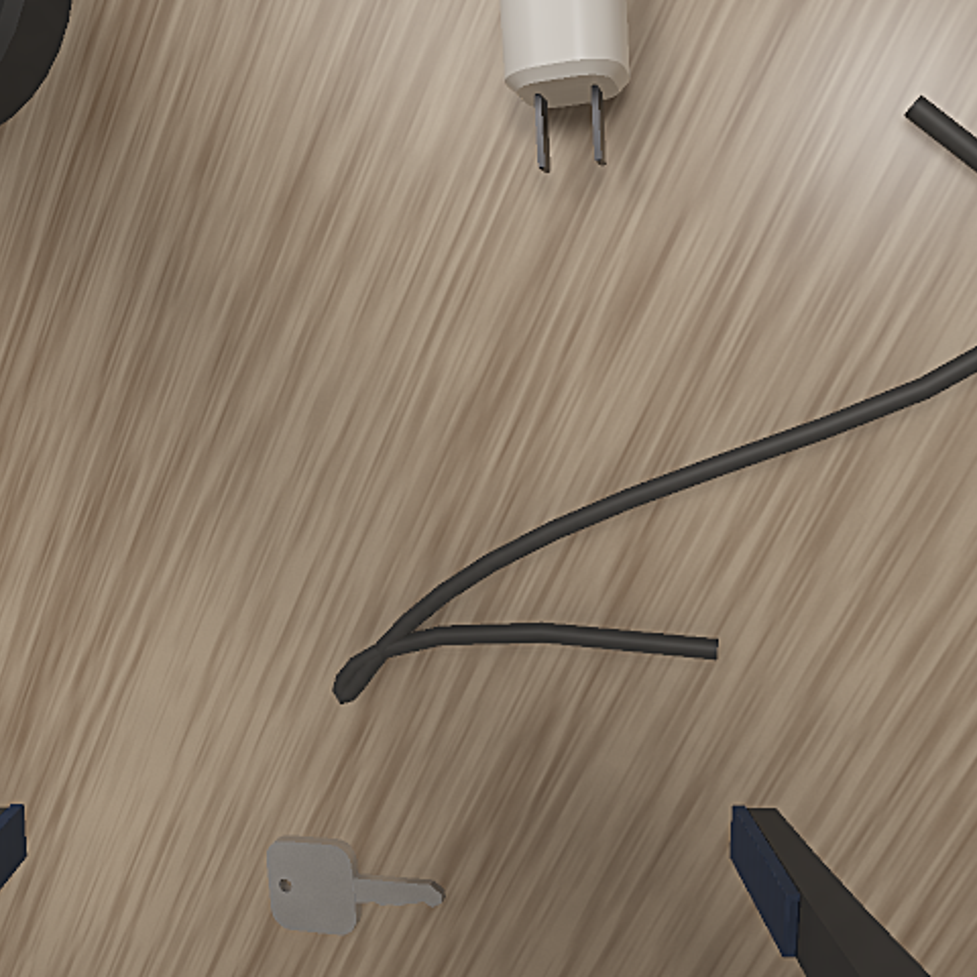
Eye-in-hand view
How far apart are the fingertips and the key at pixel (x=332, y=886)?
approx 147 millimetres

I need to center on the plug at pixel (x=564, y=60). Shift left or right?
It's right for the plug at pixel (x=564, y=60).

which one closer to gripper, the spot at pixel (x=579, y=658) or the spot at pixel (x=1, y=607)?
The spot at pixel (x=579, y=658).

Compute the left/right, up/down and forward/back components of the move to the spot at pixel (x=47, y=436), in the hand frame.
It's 107 millimetres to the left, 41 millimetres up and 157 millimetres forward.

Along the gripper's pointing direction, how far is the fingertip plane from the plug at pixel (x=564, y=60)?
About 83 millimetres, forward only.

